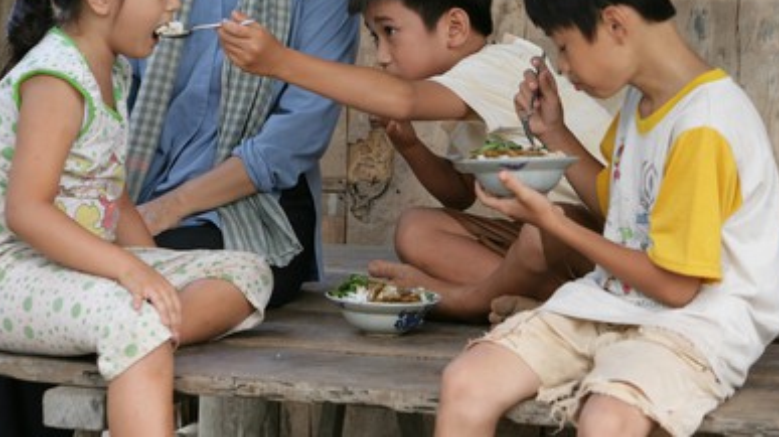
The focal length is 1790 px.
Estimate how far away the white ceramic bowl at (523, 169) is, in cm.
331.2
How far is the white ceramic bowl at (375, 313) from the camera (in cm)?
370.5
